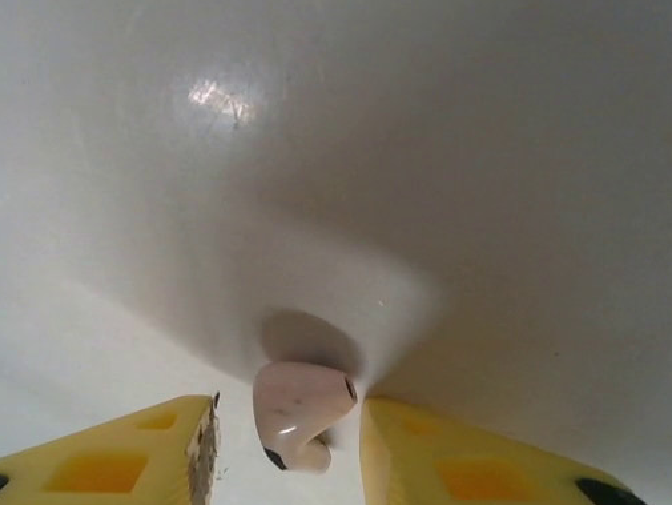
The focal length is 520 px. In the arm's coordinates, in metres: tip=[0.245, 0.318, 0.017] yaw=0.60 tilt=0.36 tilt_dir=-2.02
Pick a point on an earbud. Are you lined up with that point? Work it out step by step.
Earbud: pixel (302, 399)
Spot straight below the gripper: (288, 420)
Error right in the image: about 0.003 m
Error up in the image: about 0.015 m
Image right, in the arm's axes = (cos(yaw), sin(yaw)) = (cos(0.60), sin(0.60)) = (0.825, 0.565)
Image up, in the arm's axes = (-sin(yaw), cos(yaw)) = (-0.565, 0.825)
Move = error right * image right + error up * image up = 0.003 * (0.825, 0.565) + 0.015 * (-0.565, 0.825) = (-0.006, 0.014) m
New position = tip + move = (0.245, 0.318) + (-0.006, 0.014) = (0.239, 0.332) m
Length of the move = sqrt((-0.006)^2 + 0.014^2) = 0.015 m
Lined up (within 0.02 m)? 0.015 < 0.02, so yes
